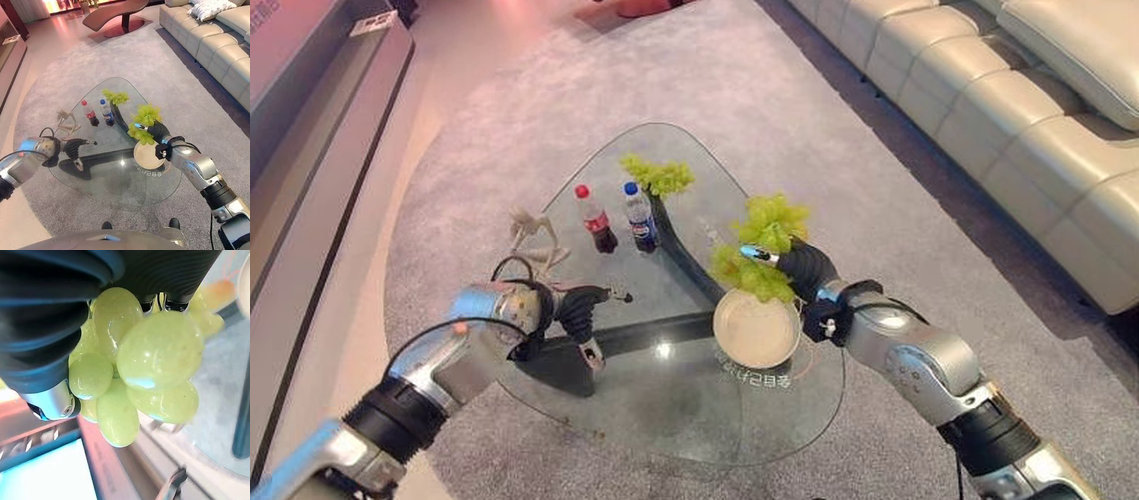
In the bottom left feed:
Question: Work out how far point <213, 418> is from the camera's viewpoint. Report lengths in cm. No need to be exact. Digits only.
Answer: 59

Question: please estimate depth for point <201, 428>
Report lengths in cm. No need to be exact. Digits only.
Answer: 65

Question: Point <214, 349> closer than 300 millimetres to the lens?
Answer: No.

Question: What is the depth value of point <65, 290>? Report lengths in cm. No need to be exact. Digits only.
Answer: 5

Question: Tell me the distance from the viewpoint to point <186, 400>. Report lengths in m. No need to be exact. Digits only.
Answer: 0.09

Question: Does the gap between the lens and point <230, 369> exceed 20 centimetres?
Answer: Yes.

